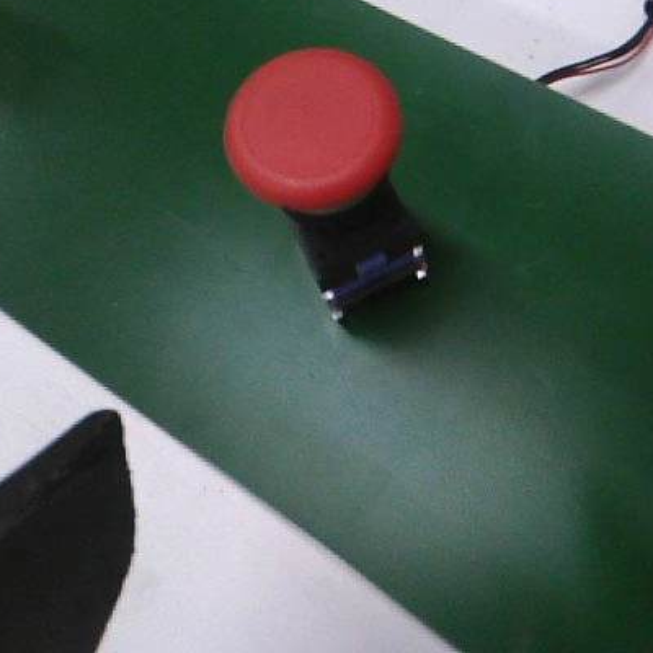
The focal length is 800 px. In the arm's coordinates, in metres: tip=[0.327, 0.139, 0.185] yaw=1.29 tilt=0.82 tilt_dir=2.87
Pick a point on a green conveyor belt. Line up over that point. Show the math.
Green conveyor belt: pixel (462, 436)
Where the gripper would land: (413, 540)
Offset right in the image ≈ 0.014 m
Offset up in the image ≈ 0.025 m
Image right, in the arm's axes = (cos(yaw), sin(yaw)) = (cos(1.29), sin(1.29)) = (0.277, 0.961)
Image up, in the arm's axes = (-sin(yaw), cos(yaw)) = (-0.961, 0.277)
Move = offset right × image right + offset up × image up = 0.014 × (0.277, 0.961) + 0.025 × (-0.961, 0.277) = (-0.020, 0.020) m
Goal = tip + move = (0.327, 0.139) + (-0.020, 0.020) = (0.307, 0.159) m
Length of the move = √((-0.020)² + 0.020²) = 0.028 m
Lined up to begin with (within 0.02 m)? 0.028 ≥ 0.02, so no
